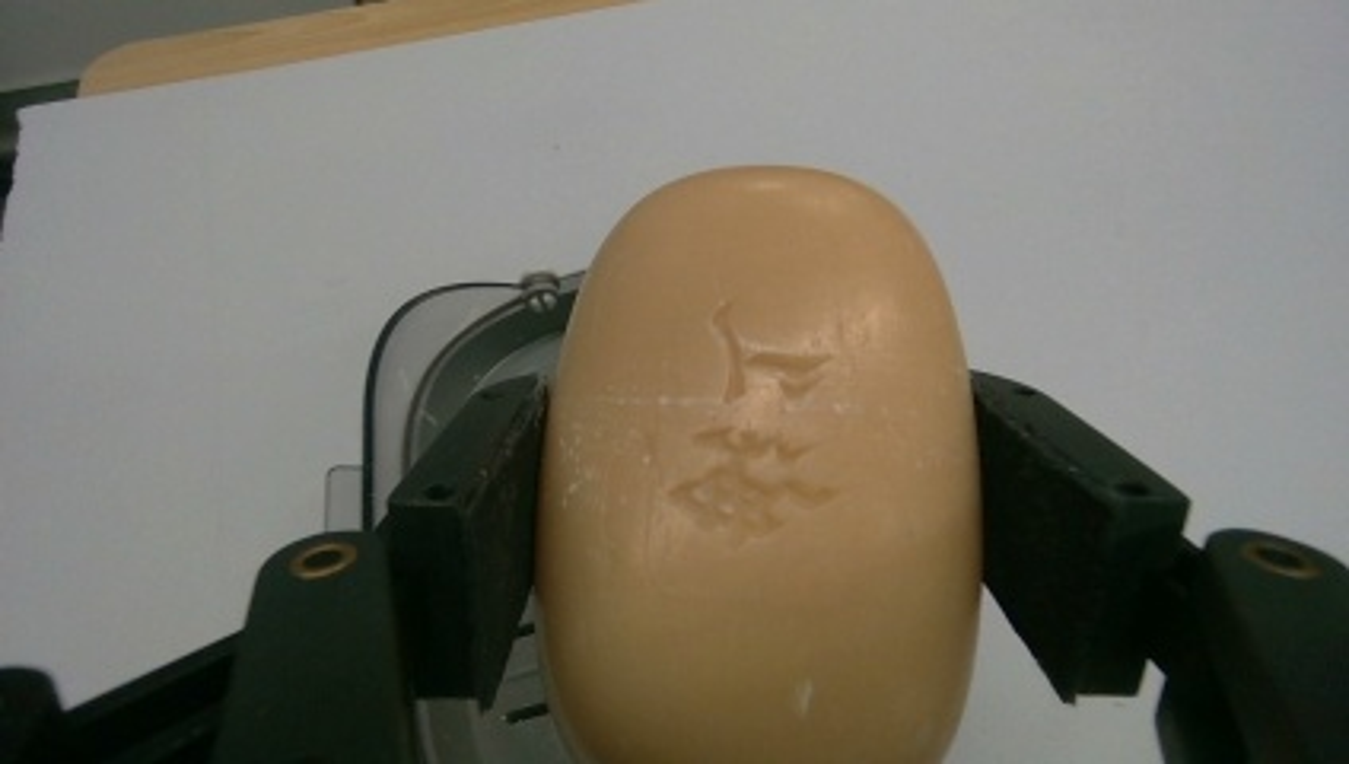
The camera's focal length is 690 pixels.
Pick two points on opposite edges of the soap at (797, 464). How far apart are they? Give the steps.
Physical size ≈ 5.3 cm
Opposite edges: (542, 464), (975, 464)
Apparent size = 975 − 542 = 433 px
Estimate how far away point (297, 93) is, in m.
0.286
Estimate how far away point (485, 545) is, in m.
0.071
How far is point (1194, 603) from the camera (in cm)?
6.4
